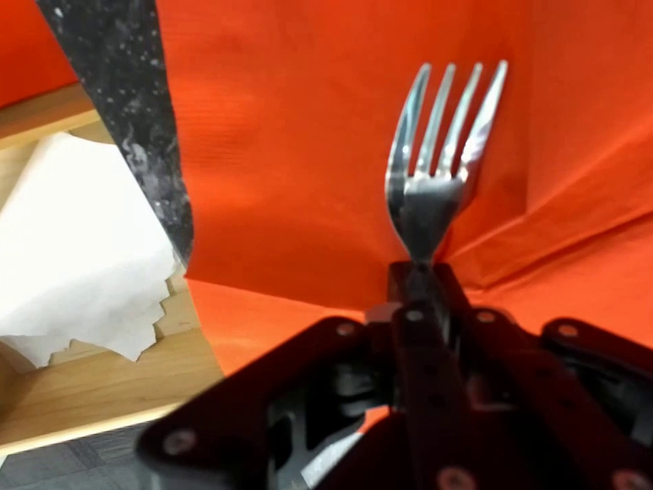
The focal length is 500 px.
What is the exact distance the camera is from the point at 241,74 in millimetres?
159

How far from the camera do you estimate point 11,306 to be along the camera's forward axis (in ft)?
1.285

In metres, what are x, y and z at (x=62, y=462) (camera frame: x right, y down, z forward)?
(-0.884, 0.730, 1.686)

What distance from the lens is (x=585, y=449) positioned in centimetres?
7.5

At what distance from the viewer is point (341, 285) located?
0.606ft

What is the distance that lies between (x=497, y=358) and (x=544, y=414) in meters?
0.021

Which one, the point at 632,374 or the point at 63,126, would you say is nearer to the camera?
the point at 632,374

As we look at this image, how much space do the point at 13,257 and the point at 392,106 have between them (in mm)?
329

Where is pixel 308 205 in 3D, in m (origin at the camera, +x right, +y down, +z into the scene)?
(-0.006, -0.014, 0.176)

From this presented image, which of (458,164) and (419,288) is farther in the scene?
(458,164)

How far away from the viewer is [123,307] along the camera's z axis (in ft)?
1.356

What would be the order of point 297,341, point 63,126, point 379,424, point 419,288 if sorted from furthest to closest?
point 63,126 > point 419,288 > point 297,341 > point 379,424

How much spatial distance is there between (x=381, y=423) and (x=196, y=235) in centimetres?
11.2

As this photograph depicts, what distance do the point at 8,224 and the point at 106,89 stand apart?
0.239 metres

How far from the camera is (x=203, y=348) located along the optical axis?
40.8cm

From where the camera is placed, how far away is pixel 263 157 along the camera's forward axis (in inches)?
6.66

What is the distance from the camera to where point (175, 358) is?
0.408 meters

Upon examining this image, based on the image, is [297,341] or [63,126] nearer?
[297,341]

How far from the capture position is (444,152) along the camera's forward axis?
168 mm

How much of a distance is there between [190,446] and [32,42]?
29.7 cm

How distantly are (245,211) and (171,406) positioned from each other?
247mm

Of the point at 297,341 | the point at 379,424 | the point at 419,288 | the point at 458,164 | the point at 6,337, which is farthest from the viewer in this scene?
the point at 6,337

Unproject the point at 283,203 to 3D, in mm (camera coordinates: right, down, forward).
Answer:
(-15, -15, 175)
